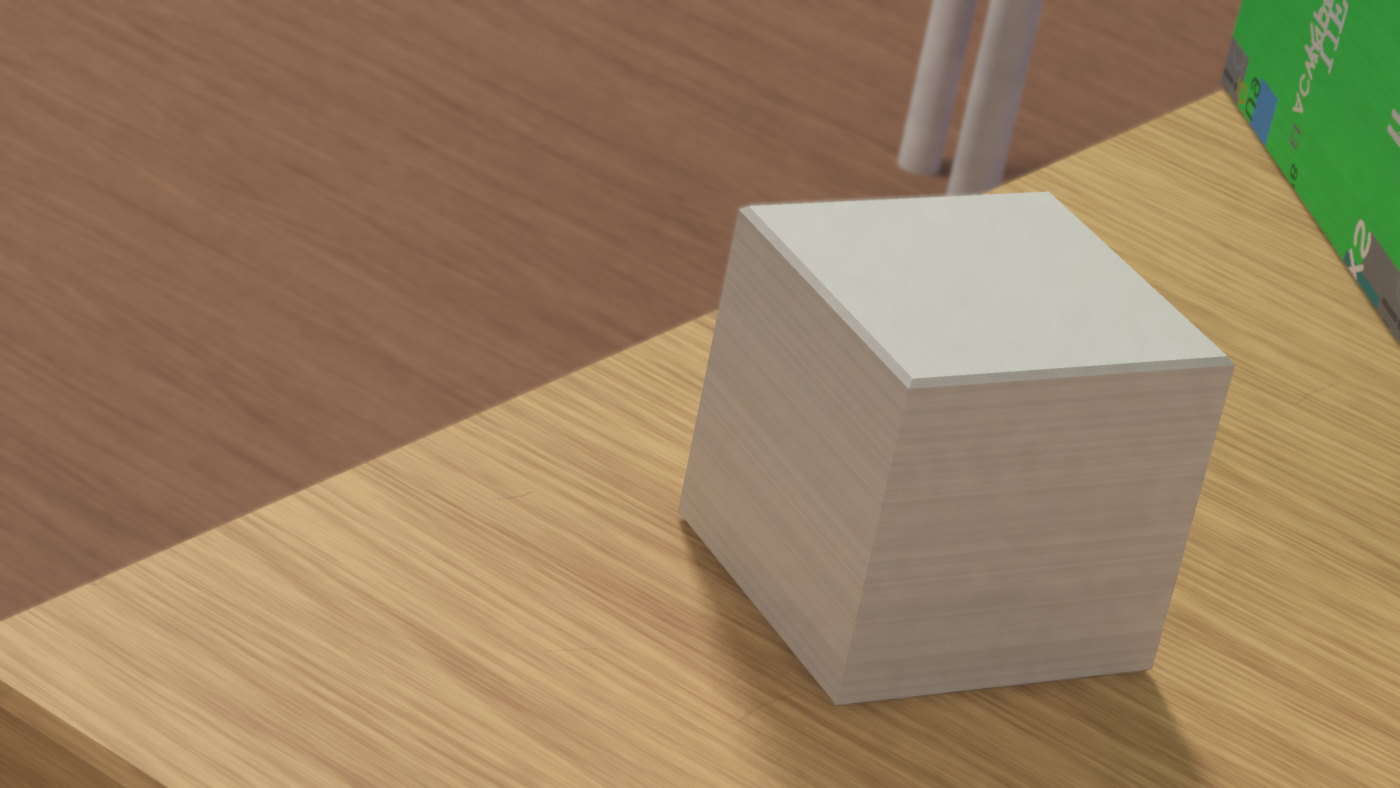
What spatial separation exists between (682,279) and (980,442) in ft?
6.145

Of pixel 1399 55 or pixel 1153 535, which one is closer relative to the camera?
pixel 1153 535

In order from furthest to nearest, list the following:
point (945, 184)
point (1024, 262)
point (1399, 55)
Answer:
point (945, 184) > point (1399, 55) > point (1024, 262)

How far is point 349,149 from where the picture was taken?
2472 mm

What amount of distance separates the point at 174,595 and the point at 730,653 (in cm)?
7.7

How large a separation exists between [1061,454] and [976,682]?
37mm

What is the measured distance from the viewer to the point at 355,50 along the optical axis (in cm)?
260.9

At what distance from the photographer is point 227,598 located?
1.752 feet

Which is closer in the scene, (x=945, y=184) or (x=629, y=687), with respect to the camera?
(x=629, y=687)

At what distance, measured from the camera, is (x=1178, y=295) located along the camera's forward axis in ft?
2.208

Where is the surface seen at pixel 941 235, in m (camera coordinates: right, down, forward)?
(0.034, -0.022, 0.554)

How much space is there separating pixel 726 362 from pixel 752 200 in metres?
1.957

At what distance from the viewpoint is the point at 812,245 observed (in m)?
0.543

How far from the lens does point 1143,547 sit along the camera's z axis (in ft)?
1.791

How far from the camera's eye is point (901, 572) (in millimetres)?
528

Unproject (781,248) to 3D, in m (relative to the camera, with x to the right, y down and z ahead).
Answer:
(0.011, -0.020, 0.542)

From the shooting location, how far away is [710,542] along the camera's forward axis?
22.29 inches

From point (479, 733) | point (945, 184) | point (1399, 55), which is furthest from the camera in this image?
point (945, 184)

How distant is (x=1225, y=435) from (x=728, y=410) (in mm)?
107

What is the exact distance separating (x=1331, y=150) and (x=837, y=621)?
0.686 ft

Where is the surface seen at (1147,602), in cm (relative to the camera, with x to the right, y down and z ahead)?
(6.3, 2.9, 55.2)

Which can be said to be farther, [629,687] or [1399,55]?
[1399,55]

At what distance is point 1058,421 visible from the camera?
0.527m
